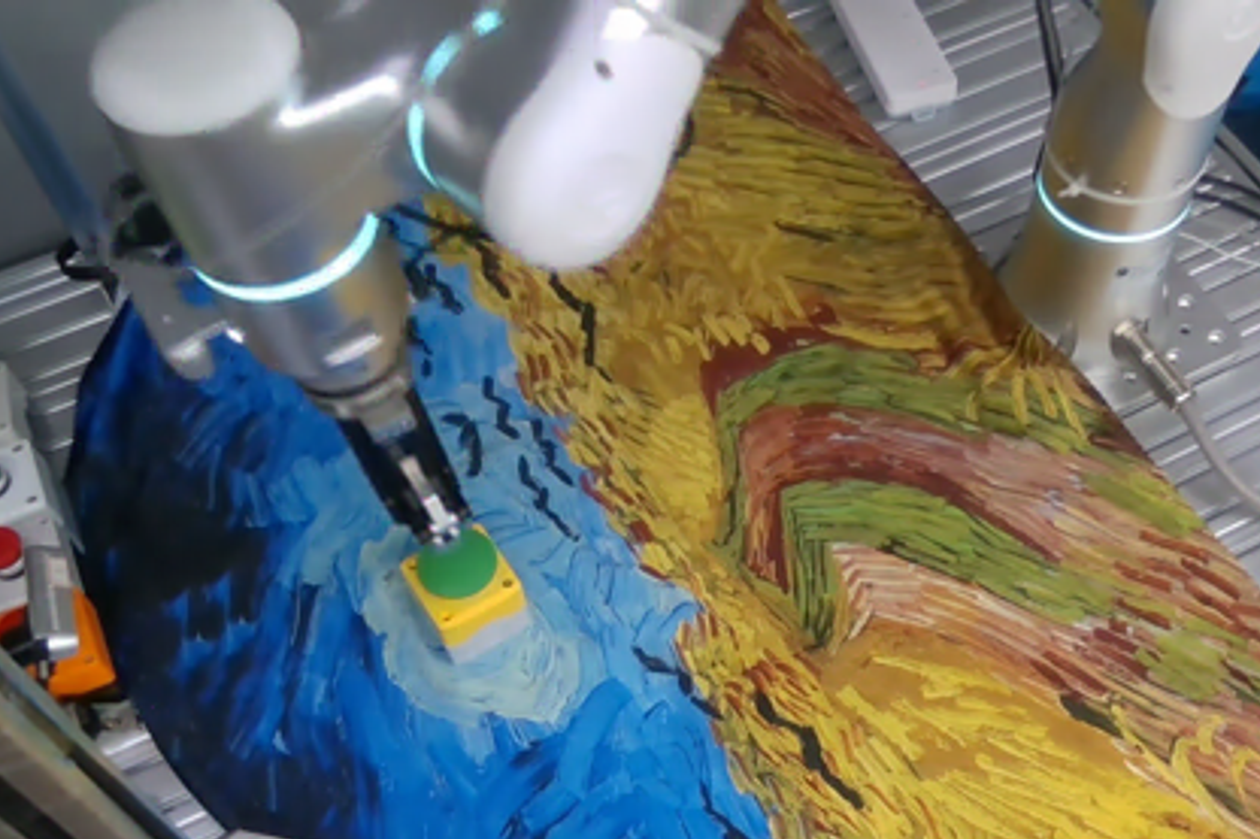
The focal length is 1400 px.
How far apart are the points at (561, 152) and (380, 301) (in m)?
0.182
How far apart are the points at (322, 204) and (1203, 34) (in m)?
0.579
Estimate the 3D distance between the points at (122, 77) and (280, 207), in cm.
9.3
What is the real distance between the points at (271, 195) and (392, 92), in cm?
7.7
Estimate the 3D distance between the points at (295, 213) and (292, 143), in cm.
4.0
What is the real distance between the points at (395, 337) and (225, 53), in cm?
20.8
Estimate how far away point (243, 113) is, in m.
0.630
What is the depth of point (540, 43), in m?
0.639
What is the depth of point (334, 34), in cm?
65.1
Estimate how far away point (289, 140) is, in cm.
65.2
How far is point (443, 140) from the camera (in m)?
0.664
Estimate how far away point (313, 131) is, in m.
0.656
